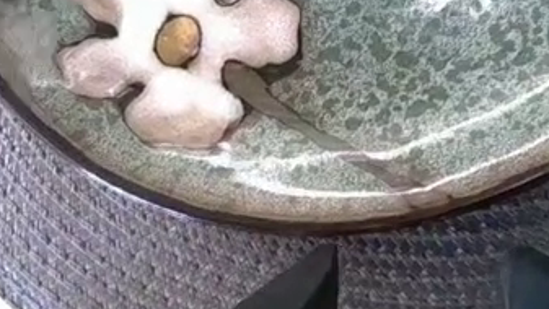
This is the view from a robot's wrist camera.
quick q: point <329, 135> farther from cam than point <2, 228>? No.
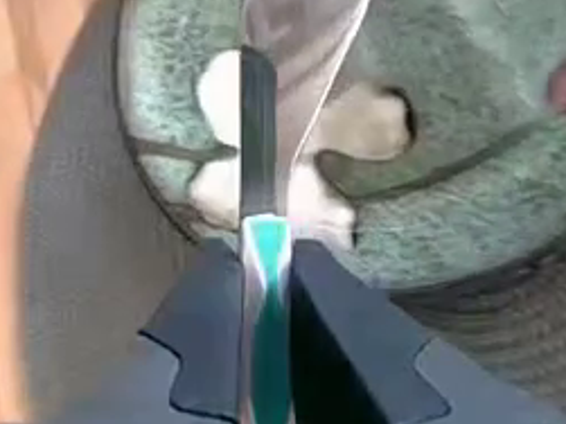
quick q: point <147, 174> farther from cam than point <233, 332>? Yes.
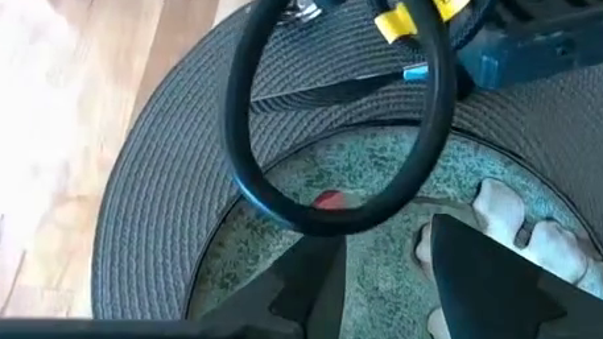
quick q: point <0, 298> farther from cam than point <539, 154>? Yes.
